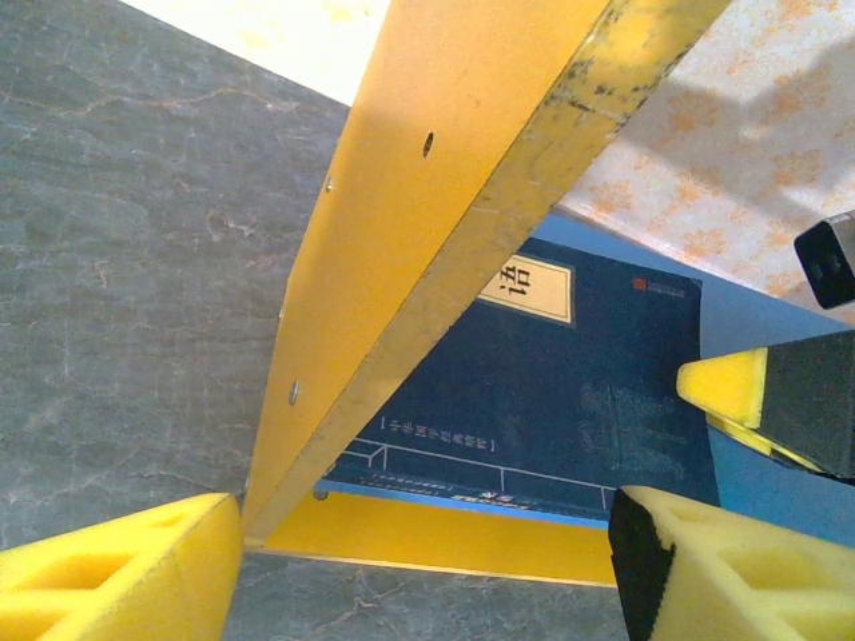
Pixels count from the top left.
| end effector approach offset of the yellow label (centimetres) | 17.0 |
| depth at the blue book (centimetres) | 22.8 |
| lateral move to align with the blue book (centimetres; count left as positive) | -5.0 |
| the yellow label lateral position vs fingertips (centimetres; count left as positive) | -4.9 |
